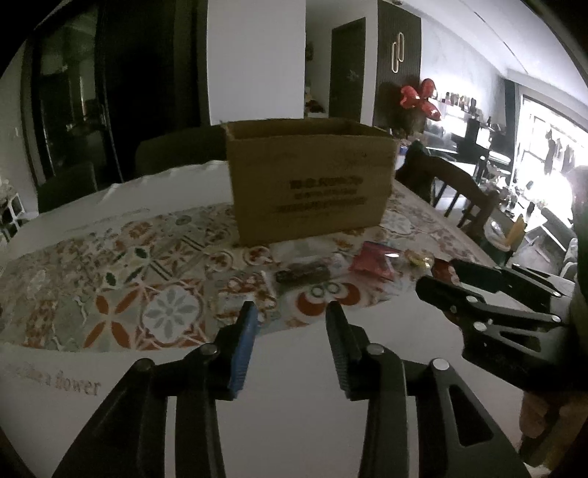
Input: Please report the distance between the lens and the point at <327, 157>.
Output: Estimated at 25 cm.
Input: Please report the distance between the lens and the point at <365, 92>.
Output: Estimated at 207 cm.
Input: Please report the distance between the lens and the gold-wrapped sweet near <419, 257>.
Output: Estimated at 27 cm.
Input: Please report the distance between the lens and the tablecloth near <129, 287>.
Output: Estimated at 25 cm.
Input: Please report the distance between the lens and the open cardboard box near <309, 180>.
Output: Estimated at 27 cm.
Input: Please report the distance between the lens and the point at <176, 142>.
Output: Estimated at 60 cm.
